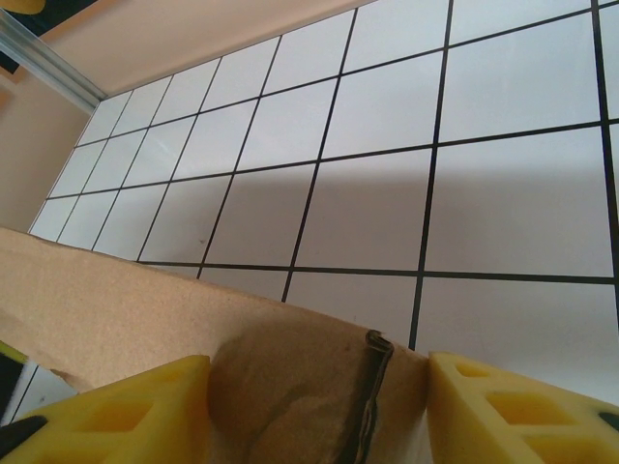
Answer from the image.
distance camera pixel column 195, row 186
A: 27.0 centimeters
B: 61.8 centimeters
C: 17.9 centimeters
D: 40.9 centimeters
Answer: D: 40.9 centimeters
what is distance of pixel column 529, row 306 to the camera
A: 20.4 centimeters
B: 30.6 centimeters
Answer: A: 20.4 centimeters
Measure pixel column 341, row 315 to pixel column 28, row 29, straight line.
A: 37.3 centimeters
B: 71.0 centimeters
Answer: B: 71.0 centimeters
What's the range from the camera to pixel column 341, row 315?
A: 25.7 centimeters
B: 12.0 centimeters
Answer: A: 25.7 centimeters
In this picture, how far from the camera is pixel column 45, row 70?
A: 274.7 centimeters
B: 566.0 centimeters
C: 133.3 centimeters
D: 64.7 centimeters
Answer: D: 64.7 centimeters
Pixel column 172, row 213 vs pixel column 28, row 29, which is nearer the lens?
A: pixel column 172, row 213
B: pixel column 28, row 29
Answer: A: pixel column 172, row 213
